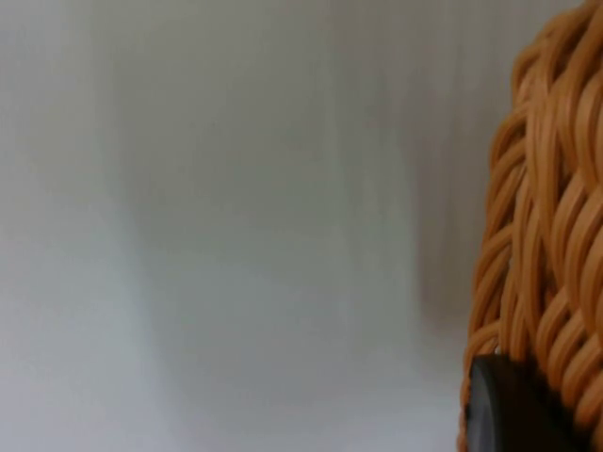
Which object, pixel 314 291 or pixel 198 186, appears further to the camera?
pixel 314 291

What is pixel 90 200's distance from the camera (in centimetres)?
14.9

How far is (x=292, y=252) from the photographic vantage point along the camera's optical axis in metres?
0.18

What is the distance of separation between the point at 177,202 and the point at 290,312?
53 millimetres

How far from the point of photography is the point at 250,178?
16.6 centimetres

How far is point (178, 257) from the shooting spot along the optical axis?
16.4 centimetres

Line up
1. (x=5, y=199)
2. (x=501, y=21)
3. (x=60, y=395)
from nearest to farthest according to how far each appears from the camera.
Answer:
(x=5, y=199)
(x=60, y=395)
(x=501, y=21)

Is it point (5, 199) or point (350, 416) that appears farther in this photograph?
point (350, 416)

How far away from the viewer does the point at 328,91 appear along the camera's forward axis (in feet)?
0.55

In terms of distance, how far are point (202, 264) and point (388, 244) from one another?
64 mm

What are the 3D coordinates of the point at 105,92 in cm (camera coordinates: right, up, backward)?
(-4.9, 3.5, -14.3)

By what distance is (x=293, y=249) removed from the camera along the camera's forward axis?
179 millimetres

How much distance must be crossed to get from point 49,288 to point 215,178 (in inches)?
2.04

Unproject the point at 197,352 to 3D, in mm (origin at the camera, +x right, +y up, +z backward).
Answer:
(-33, -35, -176)

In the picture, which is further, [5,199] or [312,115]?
[312,115]

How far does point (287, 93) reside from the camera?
0.16 m

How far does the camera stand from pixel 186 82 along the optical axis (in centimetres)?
15.0

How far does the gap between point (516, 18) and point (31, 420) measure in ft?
0.62

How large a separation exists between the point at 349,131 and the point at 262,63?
0.112 ft

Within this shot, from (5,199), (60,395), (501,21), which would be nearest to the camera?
(5,199)

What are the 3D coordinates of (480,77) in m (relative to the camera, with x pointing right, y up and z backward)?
(0.057, 0.052, -0.189)

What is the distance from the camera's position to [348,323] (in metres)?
0.20

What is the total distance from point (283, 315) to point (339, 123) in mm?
63
